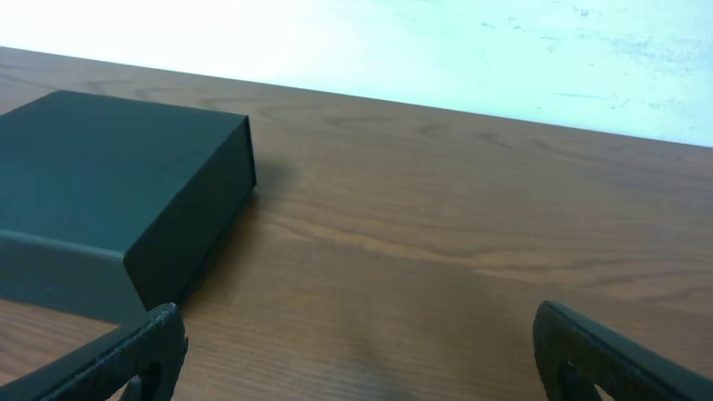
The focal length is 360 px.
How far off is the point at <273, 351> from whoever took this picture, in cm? Estimated at 25.0 centimetres.
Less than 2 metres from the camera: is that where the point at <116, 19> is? yes
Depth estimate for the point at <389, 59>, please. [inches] 23.1 inches.
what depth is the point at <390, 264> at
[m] Looks like 0.321 metres.
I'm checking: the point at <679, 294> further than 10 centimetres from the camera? yes
